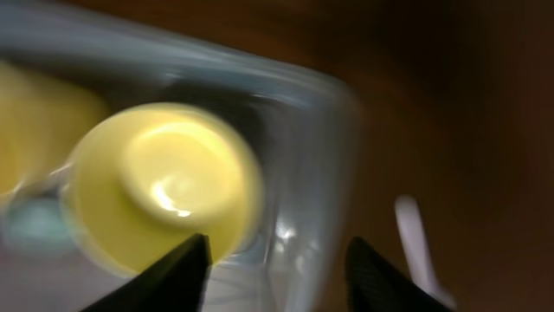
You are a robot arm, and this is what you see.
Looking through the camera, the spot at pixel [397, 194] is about 0.262 m away.
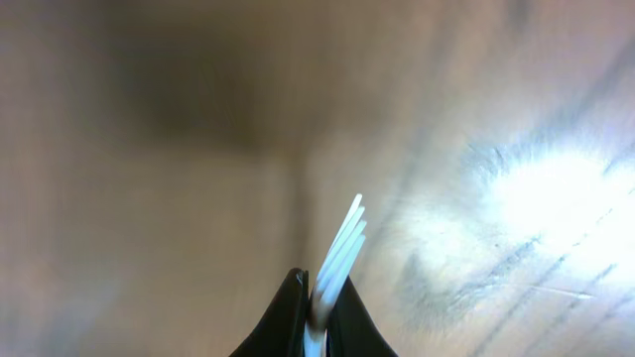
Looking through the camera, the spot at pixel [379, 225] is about 0.144 m away.
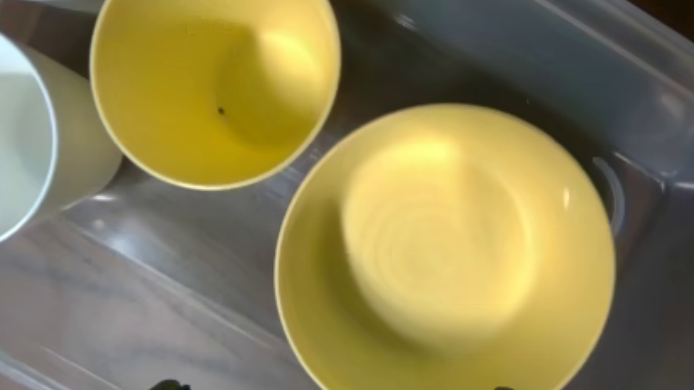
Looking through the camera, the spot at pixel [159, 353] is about 0.267 m away.
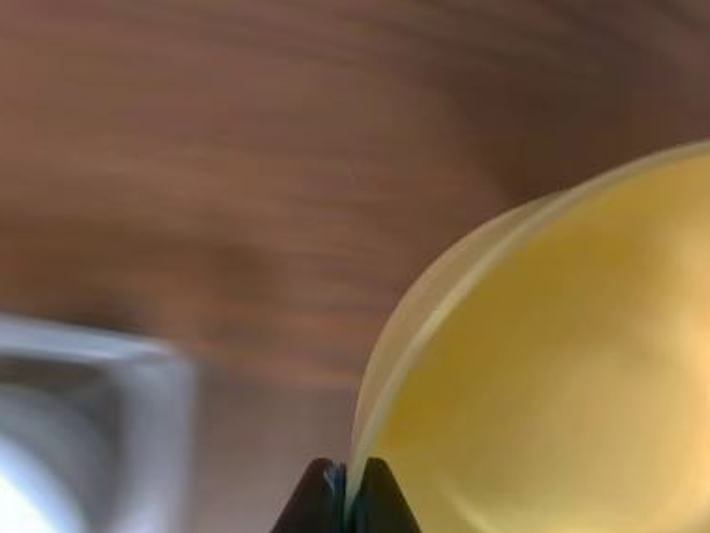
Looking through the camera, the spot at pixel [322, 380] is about 0.348 m away.
